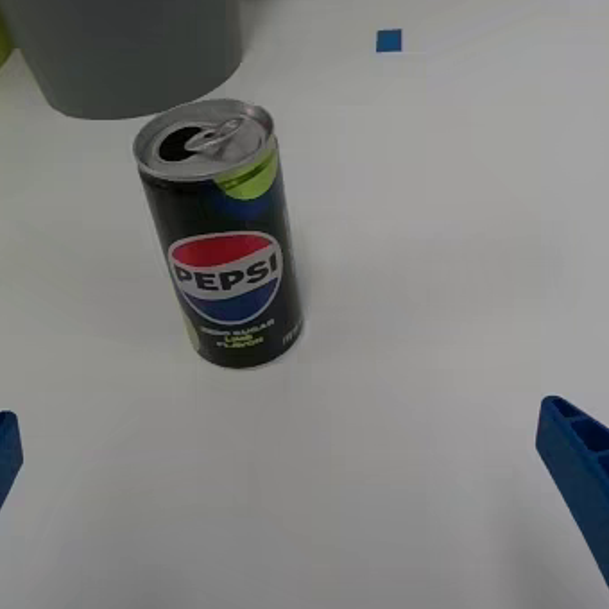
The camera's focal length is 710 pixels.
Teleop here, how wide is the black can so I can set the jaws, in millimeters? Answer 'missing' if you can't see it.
48
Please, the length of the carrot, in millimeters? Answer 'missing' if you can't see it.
missing
